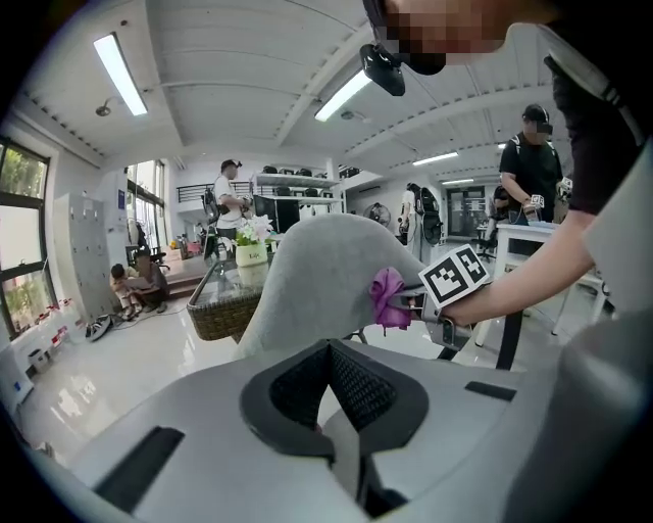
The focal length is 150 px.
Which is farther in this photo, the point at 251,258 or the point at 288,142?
the point at 288,142

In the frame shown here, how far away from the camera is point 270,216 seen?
1935 mm

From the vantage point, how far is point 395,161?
184.53 inches

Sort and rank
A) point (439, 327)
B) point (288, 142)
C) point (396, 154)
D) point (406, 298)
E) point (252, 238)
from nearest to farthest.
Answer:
point (439, 327), point (406, 298), point (252, 238), point (288, 142), point (396, 154)

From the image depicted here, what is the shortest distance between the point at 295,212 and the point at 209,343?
6.340 feet

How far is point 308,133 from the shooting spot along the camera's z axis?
9.724 feet

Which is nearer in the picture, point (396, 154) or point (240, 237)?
point (240, 237)

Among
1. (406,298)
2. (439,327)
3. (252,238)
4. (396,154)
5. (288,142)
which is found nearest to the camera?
(439,327)

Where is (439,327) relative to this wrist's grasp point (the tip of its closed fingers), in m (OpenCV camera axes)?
(0.195, 0.062, 0.118)

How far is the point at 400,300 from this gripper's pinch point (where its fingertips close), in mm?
246

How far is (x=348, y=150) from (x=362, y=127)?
1.12 m

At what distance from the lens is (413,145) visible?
347.0 centimetres

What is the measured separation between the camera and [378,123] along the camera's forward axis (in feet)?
8.52

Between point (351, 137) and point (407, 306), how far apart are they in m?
4.44

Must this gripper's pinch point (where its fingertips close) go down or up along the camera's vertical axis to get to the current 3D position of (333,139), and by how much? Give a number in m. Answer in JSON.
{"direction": "up", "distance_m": 3.212}

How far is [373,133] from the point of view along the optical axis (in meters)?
3.03

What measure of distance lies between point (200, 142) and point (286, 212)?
8.075 ft

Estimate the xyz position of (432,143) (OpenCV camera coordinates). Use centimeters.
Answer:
(298.2, -335.2, 317.2)

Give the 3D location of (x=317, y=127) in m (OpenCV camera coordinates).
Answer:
(-0.170, -2.983, 2.747)

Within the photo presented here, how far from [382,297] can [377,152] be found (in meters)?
5.37

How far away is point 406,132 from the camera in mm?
2839

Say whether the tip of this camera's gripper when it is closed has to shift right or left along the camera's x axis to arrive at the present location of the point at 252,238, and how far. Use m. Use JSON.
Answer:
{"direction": "left", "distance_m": 0.283}

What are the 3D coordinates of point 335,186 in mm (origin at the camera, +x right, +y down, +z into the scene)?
(231, -1849, 3498)

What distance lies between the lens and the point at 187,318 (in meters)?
1.31

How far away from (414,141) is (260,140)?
3933mm

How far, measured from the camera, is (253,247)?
568mm

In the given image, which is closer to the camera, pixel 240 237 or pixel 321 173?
pixel 240 237
